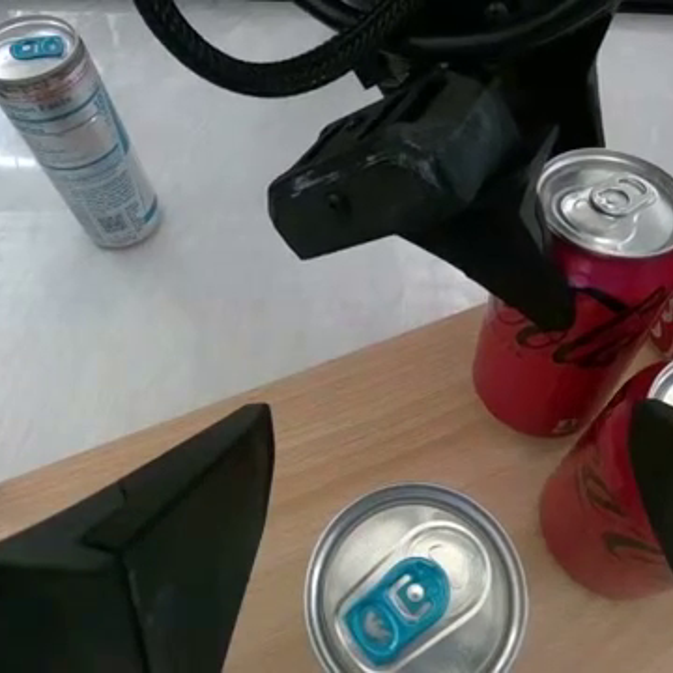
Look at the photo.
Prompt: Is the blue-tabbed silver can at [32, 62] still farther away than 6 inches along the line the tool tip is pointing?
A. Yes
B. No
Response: A

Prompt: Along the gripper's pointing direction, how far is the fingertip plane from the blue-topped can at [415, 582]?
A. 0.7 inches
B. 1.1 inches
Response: A

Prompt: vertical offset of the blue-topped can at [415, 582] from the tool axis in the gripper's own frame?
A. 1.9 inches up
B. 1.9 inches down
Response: B

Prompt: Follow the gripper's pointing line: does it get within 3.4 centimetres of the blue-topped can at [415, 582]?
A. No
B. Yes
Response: A

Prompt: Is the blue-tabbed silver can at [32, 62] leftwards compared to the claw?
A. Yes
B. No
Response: A

